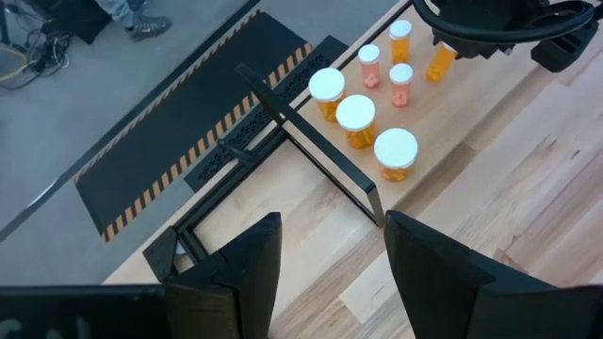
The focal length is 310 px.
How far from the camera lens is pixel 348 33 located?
157.5 centimetres

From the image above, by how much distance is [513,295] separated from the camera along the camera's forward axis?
0.049 m

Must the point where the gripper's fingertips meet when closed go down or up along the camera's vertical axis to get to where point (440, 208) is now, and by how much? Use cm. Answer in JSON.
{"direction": "down", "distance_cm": 2.8}

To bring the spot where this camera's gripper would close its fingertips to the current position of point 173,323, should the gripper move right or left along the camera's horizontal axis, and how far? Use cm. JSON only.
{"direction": "left", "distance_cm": 2.6}

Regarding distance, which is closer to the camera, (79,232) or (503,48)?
(503,48)

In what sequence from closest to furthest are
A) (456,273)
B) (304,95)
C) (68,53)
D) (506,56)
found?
1. (456,273)
2. (506,56)
3. (304,95)
4. (68,53)

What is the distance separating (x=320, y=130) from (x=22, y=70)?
282.5 cm

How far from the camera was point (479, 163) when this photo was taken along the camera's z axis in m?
0.407

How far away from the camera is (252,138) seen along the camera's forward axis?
0.510 m

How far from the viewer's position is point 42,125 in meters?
1.989

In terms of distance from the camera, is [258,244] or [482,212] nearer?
[258,244]

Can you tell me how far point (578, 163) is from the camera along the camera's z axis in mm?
376

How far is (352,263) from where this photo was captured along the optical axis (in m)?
0.406

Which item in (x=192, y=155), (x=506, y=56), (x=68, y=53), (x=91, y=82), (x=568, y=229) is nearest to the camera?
(x=568, y=229)

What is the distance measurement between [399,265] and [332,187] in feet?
1.169

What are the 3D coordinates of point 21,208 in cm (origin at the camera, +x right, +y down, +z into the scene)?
(-168.3, 21.4, 179.3)

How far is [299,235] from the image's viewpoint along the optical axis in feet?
1.435

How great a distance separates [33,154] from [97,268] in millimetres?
998

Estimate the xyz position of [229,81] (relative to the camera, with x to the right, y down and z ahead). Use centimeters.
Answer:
(-41.1, -49.9, 166.7)

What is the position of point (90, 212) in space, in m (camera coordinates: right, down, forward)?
(-1.159, 0.216, 1.640)

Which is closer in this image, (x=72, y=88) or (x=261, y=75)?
(x=261, y=75)

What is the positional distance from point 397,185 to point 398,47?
18.4cm

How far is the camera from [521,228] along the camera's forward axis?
36.9 centimetres

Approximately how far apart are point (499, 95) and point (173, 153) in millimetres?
1539

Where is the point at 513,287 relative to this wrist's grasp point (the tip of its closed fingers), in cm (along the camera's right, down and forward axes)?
(2.9, 0.2, -5.3)

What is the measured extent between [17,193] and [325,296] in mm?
2287

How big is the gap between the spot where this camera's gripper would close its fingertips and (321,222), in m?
0.331
